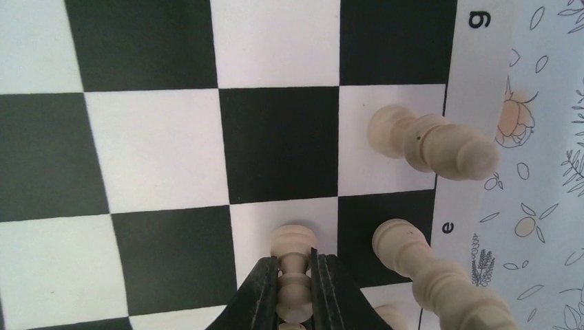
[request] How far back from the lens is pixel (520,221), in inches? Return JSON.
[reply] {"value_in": 4.7}
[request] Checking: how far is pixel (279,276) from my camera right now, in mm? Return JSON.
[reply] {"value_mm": 91}
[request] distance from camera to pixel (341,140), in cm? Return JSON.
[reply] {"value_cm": 9.8}
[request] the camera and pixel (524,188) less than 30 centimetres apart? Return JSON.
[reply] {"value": true}
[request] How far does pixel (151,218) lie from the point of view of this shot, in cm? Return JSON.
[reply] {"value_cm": 9.5}
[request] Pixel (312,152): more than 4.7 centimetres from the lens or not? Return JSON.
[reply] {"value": true}
